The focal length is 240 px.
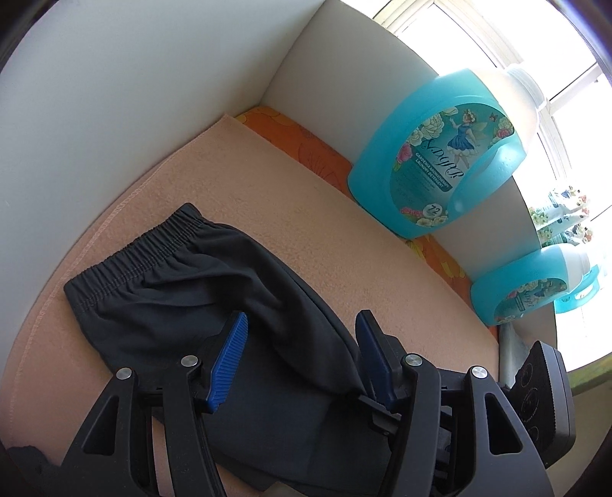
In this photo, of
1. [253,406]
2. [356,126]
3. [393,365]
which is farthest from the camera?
[356,126]

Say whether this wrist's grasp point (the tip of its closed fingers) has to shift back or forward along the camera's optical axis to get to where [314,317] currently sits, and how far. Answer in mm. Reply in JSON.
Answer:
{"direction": "forward", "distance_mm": 31}

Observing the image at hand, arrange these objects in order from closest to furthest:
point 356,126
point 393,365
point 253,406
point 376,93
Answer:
point 393,365 < point 253,406 < point 376,93 < point 356,126

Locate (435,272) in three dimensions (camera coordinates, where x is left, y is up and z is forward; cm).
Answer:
(-20.2, -2.8, 31.3)

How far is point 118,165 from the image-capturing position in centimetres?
12.0

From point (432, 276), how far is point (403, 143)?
19.4cm

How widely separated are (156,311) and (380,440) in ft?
0.665

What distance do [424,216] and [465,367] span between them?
0.793ft

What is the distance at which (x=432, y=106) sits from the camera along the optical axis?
17.0cm

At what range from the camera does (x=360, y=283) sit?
8.82 inches

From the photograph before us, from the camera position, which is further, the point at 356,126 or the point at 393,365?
the point at 356,126

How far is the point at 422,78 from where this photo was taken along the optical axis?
189 mm

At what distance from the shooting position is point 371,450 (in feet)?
0.463

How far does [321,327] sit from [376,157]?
0.191 meters

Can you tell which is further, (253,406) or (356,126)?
(356,126)

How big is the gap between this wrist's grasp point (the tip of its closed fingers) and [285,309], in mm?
31

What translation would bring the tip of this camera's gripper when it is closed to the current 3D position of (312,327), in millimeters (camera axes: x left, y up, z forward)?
(-8, -16, 27)

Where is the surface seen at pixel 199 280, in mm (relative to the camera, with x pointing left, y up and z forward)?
(68, -17, 147)

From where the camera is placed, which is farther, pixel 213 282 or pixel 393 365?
pixel 213 282

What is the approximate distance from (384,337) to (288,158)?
0.225 meters

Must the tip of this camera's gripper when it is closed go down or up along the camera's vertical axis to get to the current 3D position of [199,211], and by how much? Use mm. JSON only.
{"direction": "up", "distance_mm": 68}

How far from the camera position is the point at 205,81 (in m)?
0.145

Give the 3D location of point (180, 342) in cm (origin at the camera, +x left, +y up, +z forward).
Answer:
(7.5, -5.5, 12.5)

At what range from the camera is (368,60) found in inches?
7.92

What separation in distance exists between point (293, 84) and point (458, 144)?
0.725 ft

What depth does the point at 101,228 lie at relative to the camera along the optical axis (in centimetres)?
12.5

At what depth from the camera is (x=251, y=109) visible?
277mm
